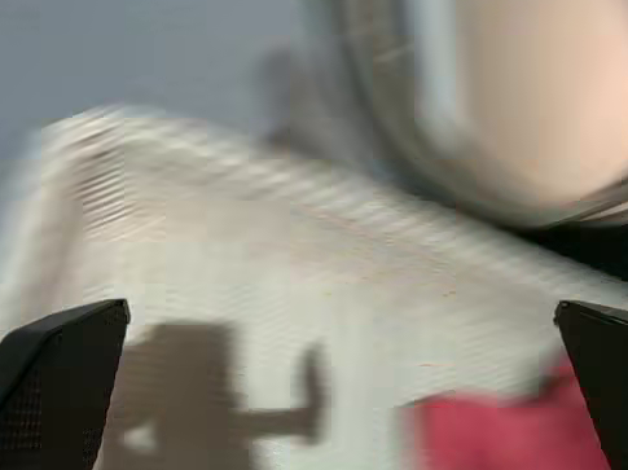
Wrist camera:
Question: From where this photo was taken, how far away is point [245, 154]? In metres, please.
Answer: About 0.263m from the camera.

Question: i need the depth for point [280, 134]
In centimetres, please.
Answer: About 32.9cm.

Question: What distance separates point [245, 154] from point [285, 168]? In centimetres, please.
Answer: It comes to 2.2cm.

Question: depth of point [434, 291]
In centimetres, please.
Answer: Estimated at 33.2cm.

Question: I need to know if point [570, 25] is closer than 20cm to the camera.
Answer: No.

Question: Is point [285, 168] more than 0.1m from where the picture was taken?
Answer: Yes.

